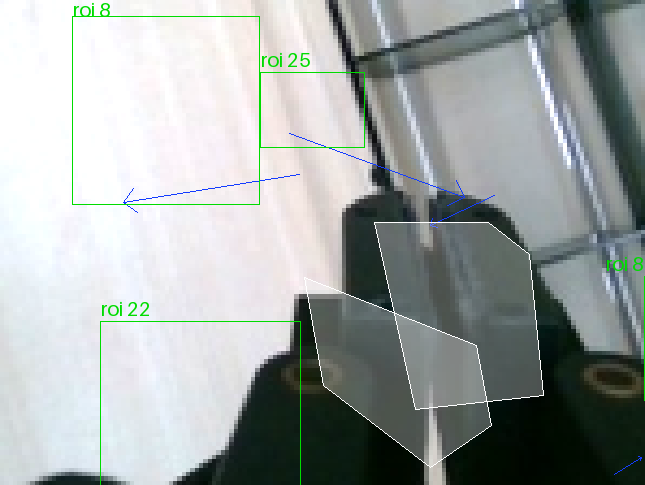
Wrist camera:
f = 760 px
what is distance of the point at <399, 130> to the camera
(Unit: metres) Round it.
0.20 m

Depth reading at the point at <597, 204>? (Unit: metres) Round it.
0.20 m

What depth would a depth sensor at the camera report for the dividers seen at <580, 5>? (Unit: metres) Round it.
0.20 m

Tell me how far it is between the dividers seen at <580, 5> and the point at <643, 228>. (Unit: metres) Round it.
0.06 m

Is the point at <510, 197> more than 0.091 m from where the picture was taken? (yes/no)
yes

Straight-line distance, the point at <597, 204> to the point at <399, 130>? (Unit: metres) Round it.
0.06 m

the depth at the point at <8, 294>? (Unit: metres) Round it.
0.21 m

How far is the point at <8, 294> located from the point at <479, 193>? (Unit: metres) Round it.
0.13 m

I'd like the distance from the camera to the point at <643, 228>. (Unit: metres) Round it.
0.19 m

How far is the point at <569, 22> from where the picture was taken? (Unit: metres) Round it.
0.20 m

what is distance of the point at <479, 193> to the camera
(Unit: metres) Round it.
0.20 m

